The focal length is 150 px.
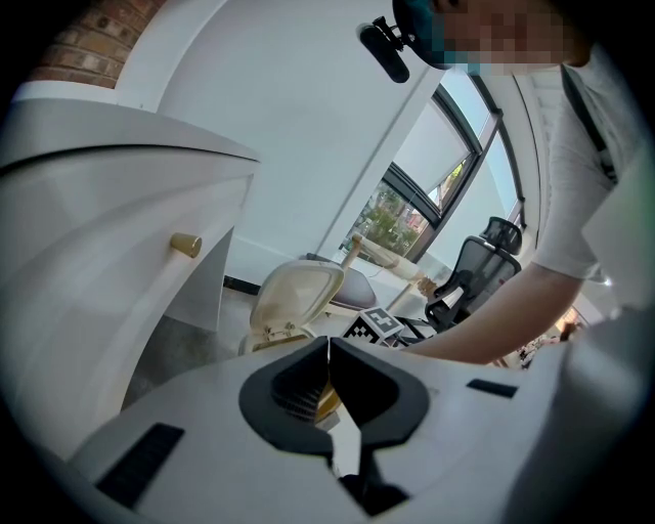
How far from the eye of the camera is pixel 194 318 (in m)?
0.505

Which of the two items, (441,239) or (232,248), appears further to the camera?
(441,239)

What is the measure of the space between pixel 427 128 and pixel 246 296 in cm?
183.5

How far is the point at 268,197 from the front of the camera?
2.148 ft

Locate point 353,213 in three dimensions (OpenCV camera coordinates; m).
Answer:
(0.132, -0.241, 0.780)

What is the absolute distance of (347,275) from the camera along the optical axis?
0.813 m

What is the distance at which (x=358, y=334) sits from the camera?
0.233m

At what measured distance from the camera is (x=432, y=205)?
1.149 metres

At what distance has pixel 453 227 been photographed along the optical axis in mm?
1388

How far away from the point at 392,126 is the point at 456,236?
151.7 cm

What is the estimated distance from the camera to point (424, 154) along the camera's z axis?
3.363 feet

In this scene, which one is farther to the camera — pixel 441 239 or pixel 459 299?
pixel 441 239

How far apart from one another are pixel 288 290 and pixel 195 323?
58.9cm

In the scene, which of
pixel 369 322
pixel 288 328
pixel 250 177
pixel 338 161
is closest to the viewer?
pixel 369 322

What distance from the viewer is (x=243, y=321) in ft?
2.301

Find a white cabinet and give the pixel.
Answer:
(114, 265)

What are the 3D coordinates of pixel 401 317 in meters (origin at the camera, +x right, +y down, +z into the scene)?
(0.748, 0.596, 1.433)

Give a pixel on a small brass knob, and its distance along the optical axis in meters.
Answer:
(185, 243), 0.102 meters

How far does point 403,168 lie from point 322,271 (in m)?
1.240
